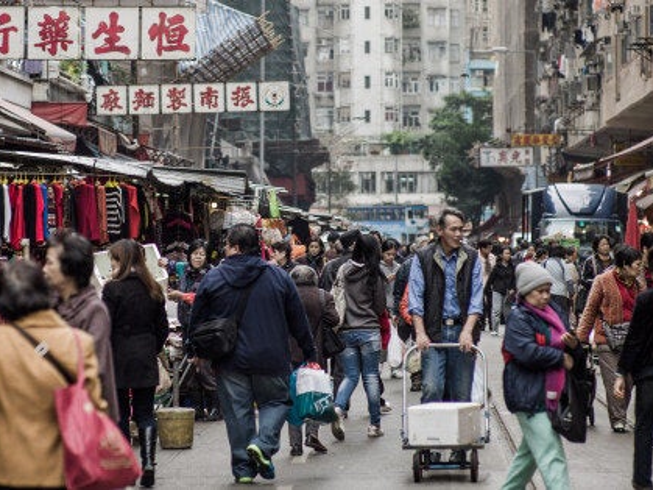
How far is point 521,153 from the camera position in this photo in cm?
6685

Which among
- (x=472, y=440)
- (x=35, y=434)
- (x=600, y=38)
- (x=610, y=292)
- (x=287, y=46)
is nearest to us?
(x=35, y=434)

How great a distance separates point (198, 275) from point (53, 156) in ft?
7.30

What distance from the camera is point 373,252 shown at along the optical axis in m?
14.9

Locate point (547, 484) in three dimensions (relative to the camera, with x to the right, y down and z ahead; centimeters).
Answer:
(128, 139, 944)

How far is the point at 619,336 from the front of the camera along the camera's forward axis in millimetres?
14702

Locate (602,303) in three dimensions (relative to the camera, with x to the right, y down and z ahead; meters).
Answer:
(2.47, 0.52, 14.66)

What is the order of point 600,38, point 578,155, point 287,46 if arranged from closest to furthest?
point 600,38 < point 578,155 < point 287,46

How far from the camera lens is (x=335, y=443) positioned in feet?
47.2

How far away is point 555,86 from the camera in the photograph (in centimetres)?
6266

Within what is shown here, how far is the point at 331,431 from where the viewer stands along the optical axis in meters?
15.2

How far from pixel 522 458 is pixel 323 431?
570cm

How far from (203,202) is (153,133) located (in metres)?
22.3

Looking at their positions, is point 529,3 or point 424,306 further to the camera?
point 529,3

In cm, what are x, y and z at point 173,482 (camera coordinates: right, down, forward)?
(-113, 176, 1196)

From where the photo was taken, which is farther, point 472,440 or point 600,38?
point 600,38

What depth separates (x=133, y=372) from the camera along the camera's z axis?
11174mm

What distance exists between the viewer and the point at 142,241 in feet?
66.5

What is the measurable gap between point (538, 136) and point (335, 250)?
31474 millimetres

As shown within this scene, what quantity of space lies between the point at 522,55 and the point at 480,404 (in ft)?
217

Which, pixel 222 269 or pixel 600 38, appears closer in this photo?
pixel 222 269

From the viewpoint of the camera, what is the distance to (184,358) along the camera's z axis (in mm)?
16291

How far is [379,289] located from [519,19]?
6426 centimetres
